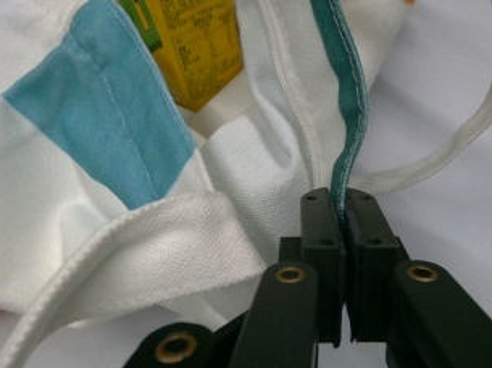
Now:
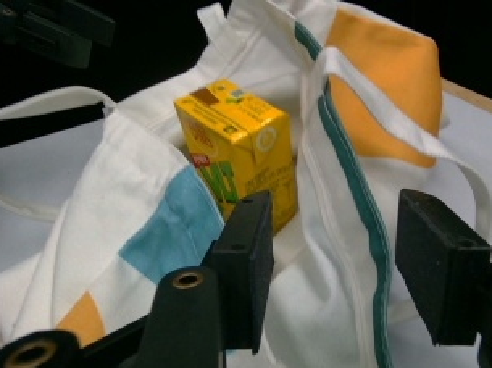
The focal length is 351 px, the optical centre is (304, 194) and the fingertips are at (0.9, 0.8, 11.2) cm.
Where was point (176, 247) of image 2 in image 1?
[86, 95]
